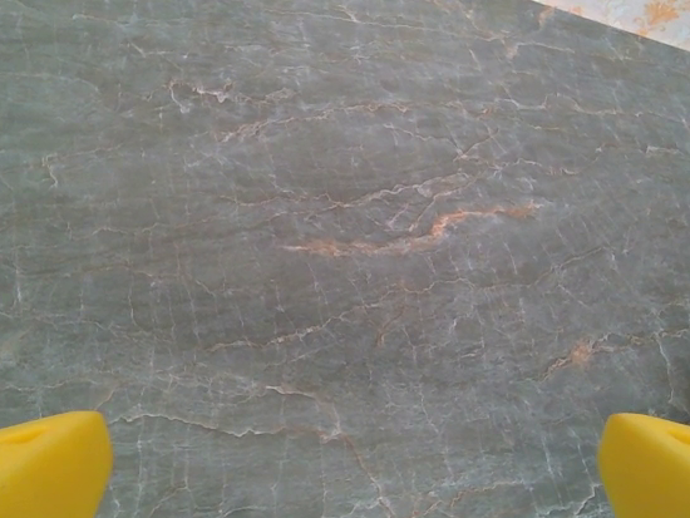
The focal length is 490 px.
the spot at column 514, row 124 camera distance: 36.9 cm
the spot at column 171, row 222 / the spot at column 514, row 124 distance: 25.8 cm
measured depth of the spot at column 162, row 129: 29.4 cm
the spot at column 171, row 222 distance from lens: 26.9 cm
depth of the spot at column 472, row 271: 30.0 cm
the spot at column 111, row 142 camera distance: 28.2 cm
